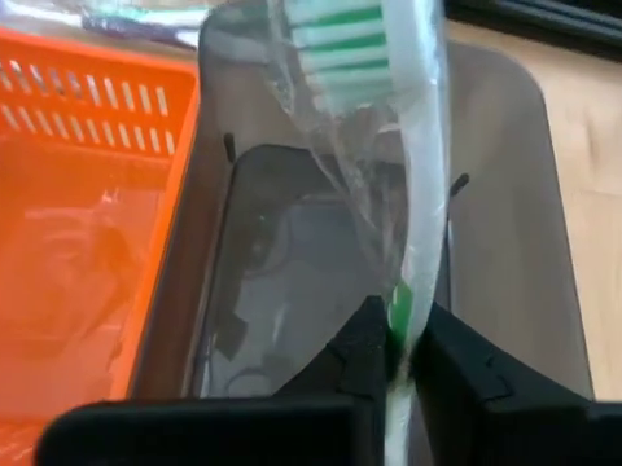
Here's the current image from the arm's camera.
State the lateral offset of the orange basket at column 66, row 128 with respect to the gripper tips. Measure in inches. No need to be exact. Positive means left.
6
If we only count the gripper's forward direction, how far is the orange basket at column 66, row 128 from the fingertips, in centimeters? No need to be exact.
10
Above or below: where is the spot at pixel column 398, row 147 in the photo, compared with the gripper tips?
above
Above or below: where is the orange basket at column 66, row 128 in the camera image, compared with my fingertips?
above
